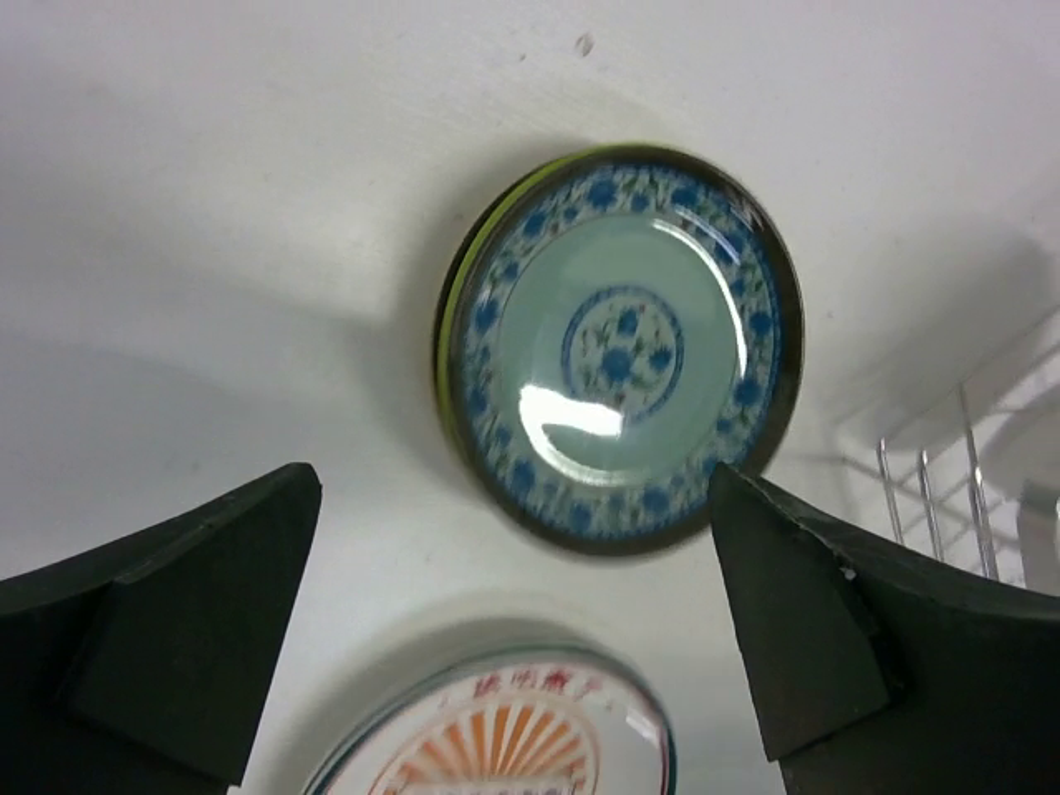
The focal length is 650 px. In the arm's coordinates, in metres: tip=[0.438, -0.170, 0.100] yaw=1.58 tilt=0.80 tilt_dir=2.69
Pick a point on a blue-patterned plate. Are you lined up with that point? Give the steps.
Blue-patterned plate: pixel (620, 351)
Spot straight below the gripper: (407, 406)
Gap right in the image ~ 0.074 m
Gap up in the image ~ 0.019 m
Image right, in the arm's axes = (cos(yaw), sin(yaw)) = (cos(1.58), sin(1.58)) = (-0.009, 1.000)
Image up, in the arm's axes = (-sin(yaw), cos(yaw)) = (-1.000, -0.009)
Move = gap right * image right + gap up * image up = 0.074 * (-0.009, 1.000) + 0.019 * (-1.000, -0.009) = (-0.020, 0.074) m
Goal = tip + move = (0.438, -0.170) + (-0.020, 0.074) = (0.418, -0.096) m
Length of the move = sqrt((-0.020)**2 + 0.074**2) = 0.077 m
Lined up (within 0.02 m)? 0.077 >= 0.02, so no
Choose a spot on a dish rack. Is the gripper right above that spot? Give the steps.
Dish rack: pixel (929, 496)
Spot straight below the gripper: (407, 406)
Gap right in the image ~ 0.303 m
Gap up in the image ~ -0.078 m
Image right, in the arm's axes = (cos(yaw), sin(yaw)) = (cos(1.58), sin(1.58)) = (-0.009, 1.000)
Image up, in the arm's axes = (-sin(yaw), cos(yaw)) = (-1.000, -0.009)
Move = gap right * image right + gap up * image up = 0.303 * (-0.009, 1.000) + (-0.078) * (-1.000, -0.009) = (0.075, 0.304) m
Goal = tip + move = (0.438, -0.170) + (0.075, 0.304) = (0.513, 0.134) m
Length of the move = sqrt(0.075**2 + 0.304**2) = 0.313 m
Lined up (within 0.02 m)? 0.313 >= 0.02, so no
